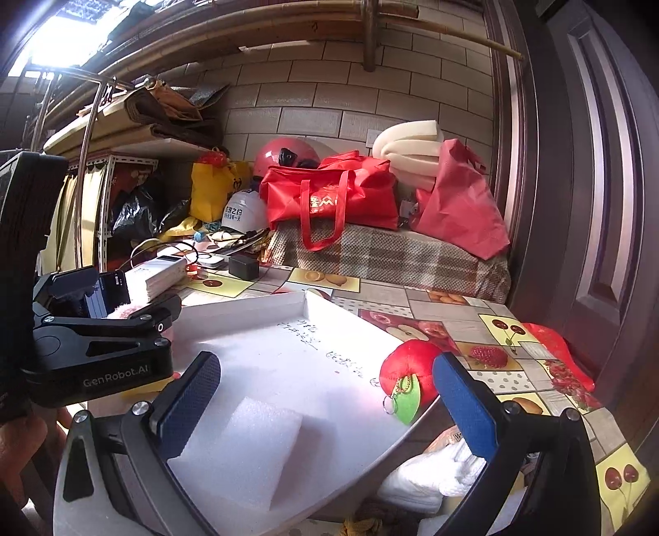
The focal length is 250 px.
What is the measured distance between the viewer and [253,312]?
0.330m

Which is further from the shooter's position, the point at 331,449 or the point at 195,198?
the point at 195,198

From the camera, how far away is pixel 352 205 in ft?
2.135

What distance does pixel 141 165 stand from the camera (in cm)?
83.0

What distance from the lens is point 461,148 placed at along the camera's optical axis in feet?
1.994

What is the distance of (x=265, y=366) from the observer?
25.8 cm

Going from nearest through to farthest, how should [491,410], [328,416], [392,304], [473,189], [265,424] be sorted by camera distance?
[491,410] < [265,424] < [328,416] < [392,304] < [473,189]

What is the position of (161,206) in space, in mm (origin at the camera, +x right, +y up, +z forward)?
(-655, 290, 824)

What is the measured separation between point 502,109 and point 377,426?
43.09 inches

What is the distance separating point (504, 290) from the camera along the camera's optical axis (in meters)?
0.623

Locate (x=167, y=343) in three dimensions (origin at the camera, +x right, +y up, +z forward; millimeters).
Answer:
(-76, -30, 101)

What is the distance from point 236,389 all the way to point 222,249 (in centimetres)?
66.2

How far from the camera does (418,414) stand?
0.192 meters

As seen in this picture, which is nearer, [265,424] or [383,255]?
[265,424]

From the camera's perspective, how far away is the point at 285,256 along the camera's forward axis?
0.757 metres

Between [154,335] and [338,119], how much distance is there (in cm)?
107.8

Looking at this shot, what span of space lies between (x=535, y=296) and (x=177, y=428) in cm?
89.7
